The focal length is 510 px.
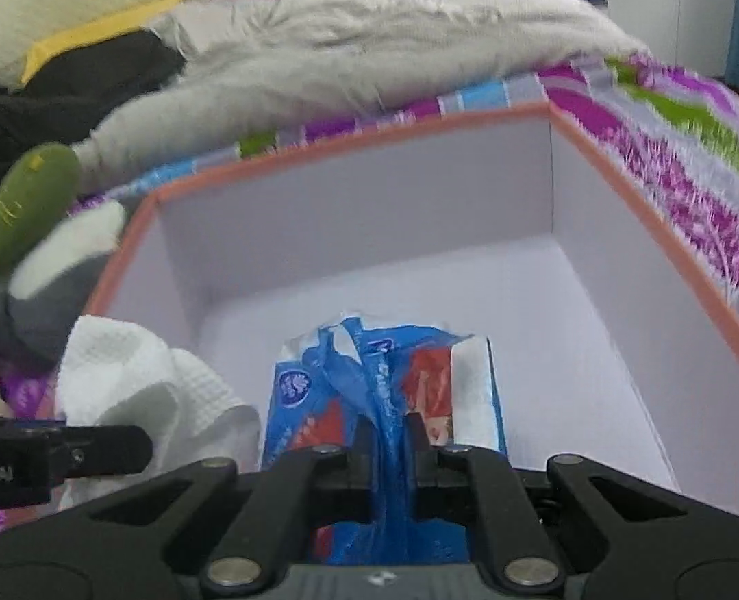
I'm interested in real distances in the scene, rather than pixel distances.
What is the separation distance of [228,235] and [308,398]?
0.857ft

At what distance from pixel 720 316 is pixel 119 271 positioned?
324mm

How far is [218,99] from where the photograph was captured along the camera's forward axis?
56.9 centimetres

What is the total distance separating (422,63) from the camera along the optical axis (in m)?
0.61

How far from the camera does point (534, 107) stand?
33.0 cm

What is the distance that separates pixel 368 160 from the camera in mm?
352

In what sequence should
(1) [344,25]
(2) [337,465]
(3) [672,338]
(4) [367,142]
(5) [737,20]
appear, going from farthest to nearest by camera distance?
1. (5) [737,20]
2. (1) [344,25]
3. (4) [367,142]
4. (3) [672,338]
5. (2) [337,465]

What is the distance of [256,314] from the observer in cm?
40.1

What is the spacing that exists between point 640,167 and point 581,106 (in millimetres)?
157

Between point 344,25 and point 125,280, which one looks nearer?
point 125,280

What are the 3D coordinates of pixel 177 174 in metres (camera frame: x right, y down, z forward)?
(-0.232, -0.151, 0.570)

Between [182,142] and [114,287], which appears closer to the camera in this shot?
[114,287]

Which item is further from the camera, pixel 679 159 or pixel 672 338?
pixel 679 159

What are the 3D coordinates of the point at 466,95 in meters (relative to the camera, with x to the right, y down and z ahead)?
(0.117, -0.251, 0.582)

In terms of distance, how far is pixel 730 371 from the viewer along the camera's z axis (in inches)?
6.47

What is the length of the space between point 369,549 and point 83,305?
11.49 inches

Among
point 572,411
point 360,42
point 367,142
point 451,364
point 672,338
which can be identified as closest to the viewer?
point 451,364

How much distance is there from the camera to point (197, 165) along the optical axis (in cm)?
57.6

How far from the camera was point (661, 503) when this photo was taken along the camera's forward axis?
67 mm

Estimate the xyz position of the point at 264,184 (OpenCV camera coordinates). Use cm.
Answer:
(-7.7, -8.4, 35.8)

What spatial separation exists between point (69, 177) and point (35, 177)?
0.03m

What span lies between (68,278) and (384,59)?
477 mm

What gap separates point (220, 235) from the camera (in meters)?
0.38
